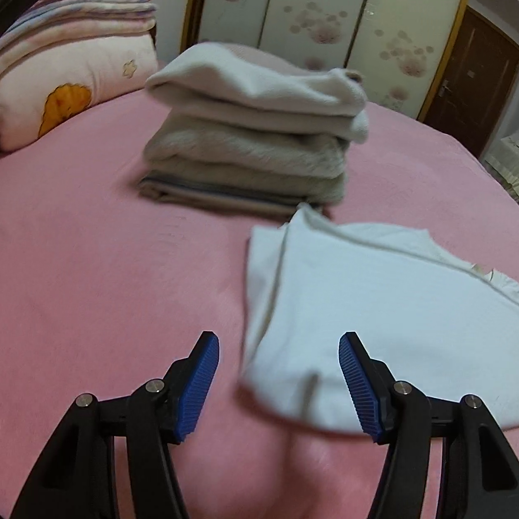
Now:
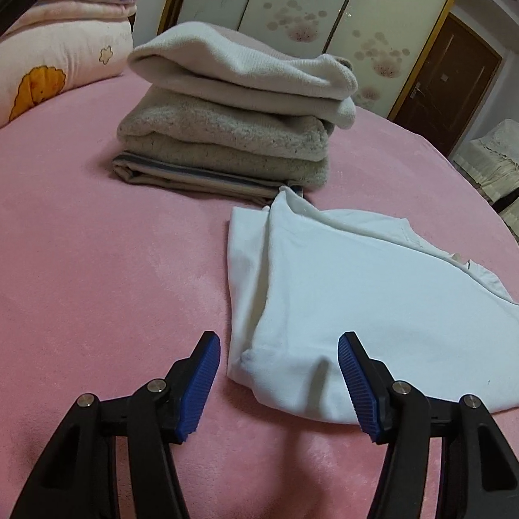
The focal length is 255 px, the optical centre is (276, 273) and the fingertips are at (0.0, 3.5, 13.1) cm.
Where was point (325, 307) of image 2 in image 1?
[335, 322]
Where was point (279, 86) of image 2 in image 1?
[291, 106]
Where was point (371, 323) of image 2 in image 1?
[379, 337]
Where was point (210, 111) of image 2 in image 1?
[228, 134]
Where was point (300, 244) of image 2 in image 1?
[314, 261]
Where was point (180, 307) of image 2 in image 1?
[201, 319]
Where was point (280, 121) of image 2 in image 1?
[295, 140]
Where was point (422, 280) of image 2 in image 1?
[437, 293]
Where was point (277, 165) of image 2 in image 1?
[296, 183]
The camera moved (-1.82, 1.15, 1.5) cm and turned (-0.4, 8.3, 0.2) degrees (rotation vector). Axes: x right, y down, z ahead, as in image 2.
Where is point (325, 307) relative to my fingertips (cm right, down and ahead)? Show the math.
Match in image 1: (335, 322)
Lens distortion: small
Corrected for the turn = (335, 322) rotated by (0.4, -8.3, -0.2) degrees = (297, 319)
Disparity in x = 297 - 325 = -28 px
Pixels from centre = 297 - 276 = 21 px
Depth = (focal length · move right - pixels from centre · move ahead) / disparity = (255 · (-1.82) - 21 · 1.5) / (-28) = (-464.1 - 31.5) / (-28) = -495.6 / (-28) = 17.7 cm
Right of the camera = (x - centre x) · depth / focal length = (325 - 276) · 17.7 / 255 = 3.4 cm
Down from the camera = (y - centre y) · depth / focal length = (307 - 273) · 17.7 / 255 = 2.4 cm
Offset = (right, down, depth) - fingertips = (3.4, 2.4, 17.7) - (0.0, 3.5, 13.1) = (3.4, -1.1, 4.6) cm
Is that point where the fingertips would close? no
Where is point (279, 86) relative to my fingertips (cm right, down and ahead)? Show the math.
Match in image 1: (291, 106)
Lens distortion: too large to triangulate
Estimated depth ≈ 18.1 cm
Right of the camera ≈ 0.3 cm
Down from the camera ≈ -16.5 cm
Offset = (right, down, depth) - fingertips = (0.3, -16.5, 18.1) - (0.0, 3.5, 13.1) = (0.3, -20.0, 5.0) cm
Is that point where the fingertips would close? no
